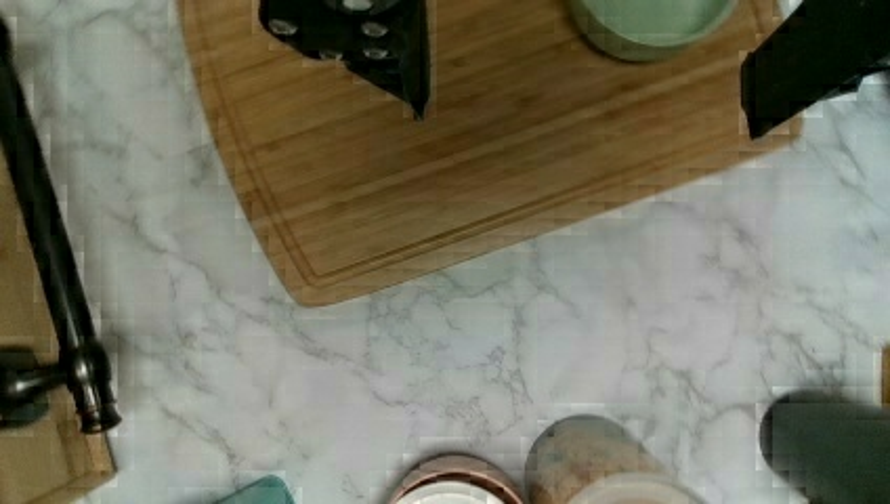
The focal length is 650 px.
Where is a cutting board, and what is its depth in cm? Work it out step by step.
Position in the image: (473, 158)
Endpoints: (219, 152), (765, 152)
Apparent span = 765 − 219 = 546 px
True span ≈ 40.8 cm
Depth = focal length × true span / apparent span = 650 × 40.8 / 546 = 48.6 cm
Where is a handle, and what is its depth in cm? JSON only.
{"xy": [47, 261], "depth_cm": 40.6}
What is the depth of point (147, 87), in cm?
49.7
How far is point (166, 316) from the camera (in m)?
0.497
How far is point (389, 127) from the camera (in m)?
0.482
